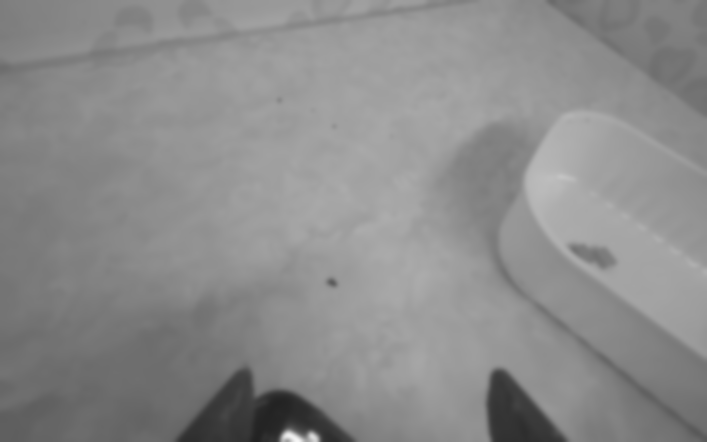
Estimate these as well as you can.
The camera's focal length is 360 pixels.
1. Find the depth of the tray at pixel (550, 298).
23.5 centimeters, roughly.
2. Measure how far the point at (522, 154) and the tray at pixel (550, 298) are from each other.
Around 15.4 centimeters, point to point.
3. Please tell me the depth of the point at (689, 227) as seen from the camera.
It's about 28.6 centimeters away.
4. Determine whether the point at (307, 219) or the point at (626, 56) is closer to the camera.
It's the point at (307, 219).
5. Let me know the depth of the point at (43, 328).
Its depth is about 19.7 centimeters.
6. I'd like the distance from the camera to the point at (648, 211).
I'd say 29.9 centimeters.
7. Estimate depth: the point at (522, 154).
The point at (522, 154) sits about 33.9 centimeters away.
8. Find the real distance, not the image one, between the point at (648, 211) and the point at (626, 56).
I get 38.7 centimeters.
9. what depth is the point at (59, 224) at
Estimated at 22.5 centimeters.
